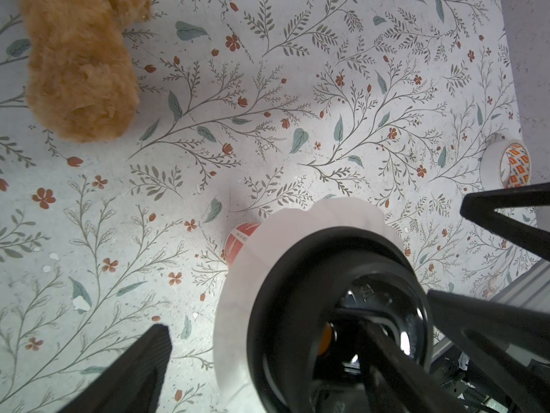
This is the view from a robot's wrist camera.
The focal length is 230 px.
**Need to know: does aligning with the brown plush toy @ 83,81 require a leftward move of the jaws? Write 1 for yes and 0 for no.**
1

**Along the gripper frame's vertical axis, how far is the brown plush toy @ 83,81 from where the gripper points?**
up by 8.8 centimeters

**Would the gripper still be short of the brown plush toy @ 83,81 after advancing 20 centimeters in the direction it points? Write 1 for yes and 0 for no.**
0

